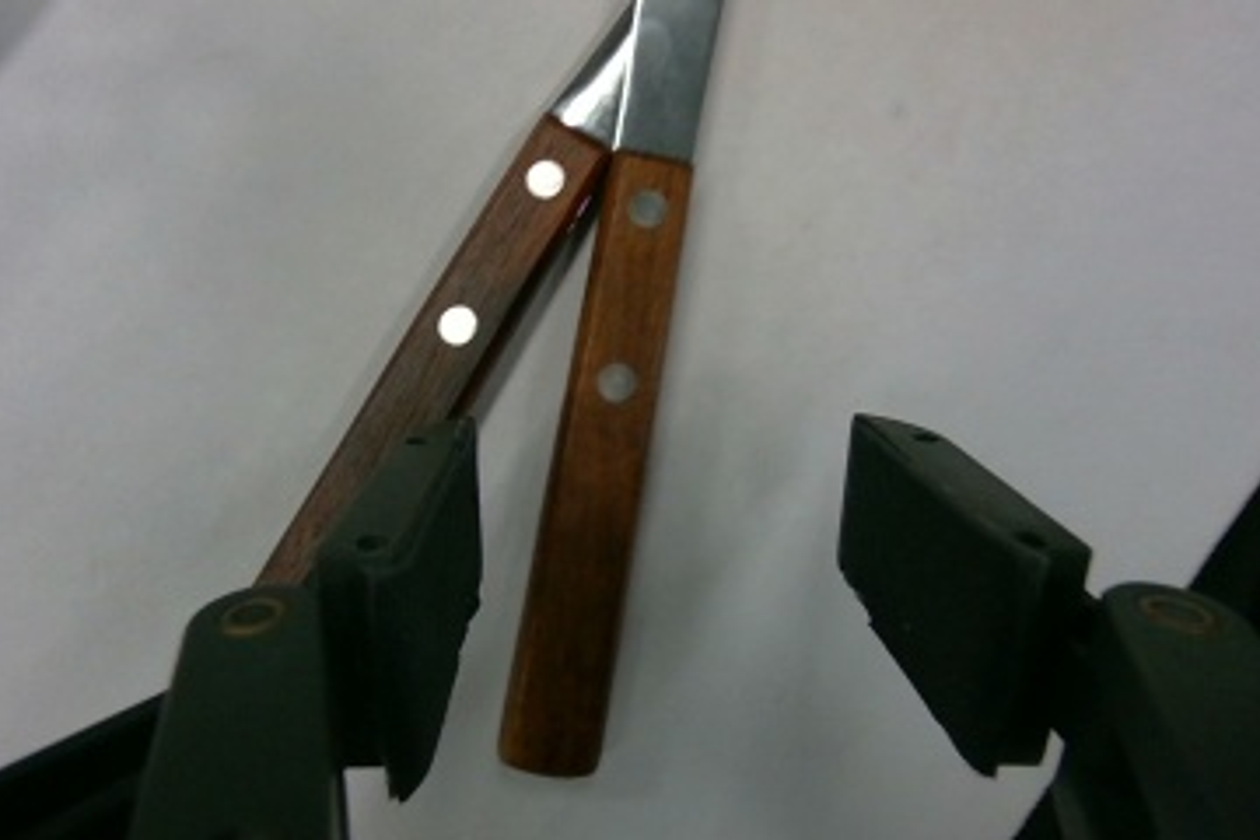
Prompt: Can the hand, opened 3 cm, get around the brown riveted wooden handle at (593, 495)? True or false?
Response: true

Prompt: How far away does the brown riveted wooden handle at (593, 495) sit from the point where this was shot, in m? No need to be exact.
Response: That's 0.12 m.

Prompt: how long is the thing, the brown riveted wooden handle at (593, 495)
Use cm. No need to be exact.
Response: It comes to about 10 cm.

